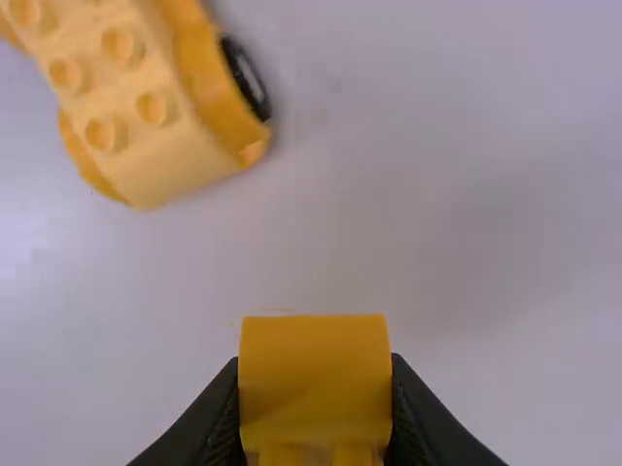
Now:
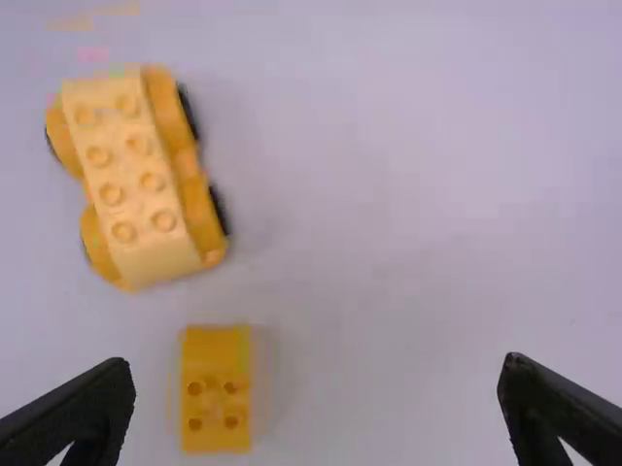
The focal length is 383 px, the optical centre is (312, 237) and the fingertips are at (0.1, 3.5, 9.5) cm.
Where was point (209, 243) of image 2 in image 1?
[239, 133]
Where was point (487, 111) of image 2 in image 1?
out of view
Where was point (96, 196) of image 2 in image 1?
[50, 81]
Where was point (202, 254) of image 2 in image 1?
[234, 154]
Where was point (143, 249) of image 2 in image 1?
[137, 157]
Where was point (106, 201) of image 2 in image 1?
[66, 87]
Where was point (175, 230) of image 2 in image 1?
[177, 122]
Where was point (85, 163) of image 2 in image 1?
[17, 28]
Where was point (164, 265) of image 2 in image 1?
[176, 172]
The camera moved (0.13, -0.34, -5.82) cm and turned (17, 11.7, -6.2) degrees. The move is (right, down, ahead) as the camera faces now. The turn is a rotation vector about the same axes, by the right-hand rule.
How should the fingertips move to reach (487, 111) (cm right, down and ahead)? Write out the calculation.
Same point in image 1: out of view, so can't triangulate
Estimated depth ≈ 21.3 cm
Right of the camera ≈ 9.9 cm
Down from the camera ≈ -7.1 cm
Offset = (right, down, depth) - fingertips = (9.9, -7.1, 21.3) - (0.1, 3.5, 9.5) = (9.8, -10.6, 11.8) cm
Would closing now pinch that exact spot? no
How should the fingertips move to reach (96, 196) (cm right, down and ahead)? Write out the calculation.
Same point in image 1: (50, 81)
Lens distortion: small
Without the rotation = (50, 81) rotated by (-17, -11.7, 6.2) degrees = (-37, 154)
Parallax in x = -37 - 96 = -133 px
Pixels from centre = -37 - 312 = -349 px
Depth = (focal length · move right - pixels from centre · move ahead) / parallax = (383 · 0.13 - (-349) · (-5.82)) / (-133) = (49.79 - 2031.18) / (-133) = -1981.39 / (-133) = 14.9 cm
Right of the camera = (x - centre x) · depth / focal length = (96 - 312) · 14.9 / 383 = -8.4 cm
Down from the camera = (y - centre y) · depth / focal length = (196 - 237) · 14.9 / 383 = -1.6 cm
Offset = (right, down, depth) - fingertips = (-8.4, -1.6, 14.9) - (0.1, 3.5, 9.5) = (-8.5, -5.1, 5.4) cm
Would closing now pinch that exact spot? no
